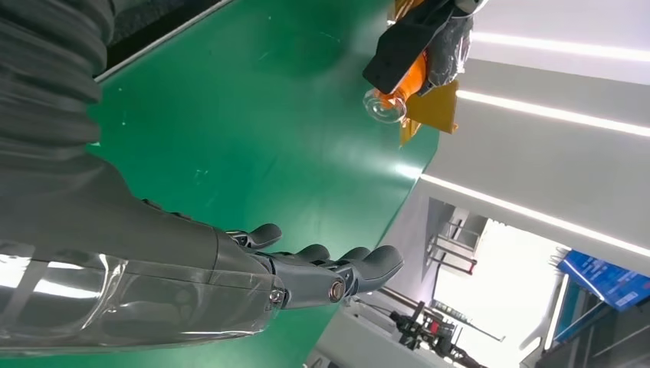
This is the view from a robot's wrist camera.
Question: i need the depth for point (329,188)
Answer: 0.593 m

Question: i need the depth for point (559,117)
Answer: 1.088 m

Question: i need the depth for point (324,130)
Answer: 0.515 m

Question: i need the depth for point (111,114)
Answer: 0.250 m

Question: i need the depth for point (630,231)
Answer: 1.192 m

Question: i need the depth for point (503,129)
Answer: 1.218 m

